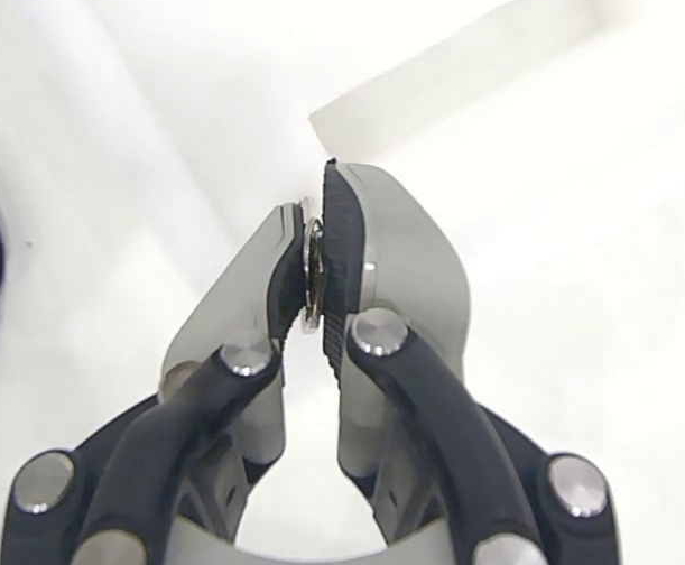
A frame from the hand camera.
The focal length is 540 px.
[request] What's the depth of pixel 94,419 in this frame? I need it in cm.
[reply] 24.2
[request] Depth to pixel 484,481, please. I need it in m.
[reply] 0.070
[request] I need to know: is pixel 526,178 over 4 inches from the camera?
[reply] yes
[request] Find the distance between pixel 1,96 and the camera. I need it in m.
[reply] 0.182
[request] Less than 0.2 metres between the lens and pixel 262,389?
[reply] yes
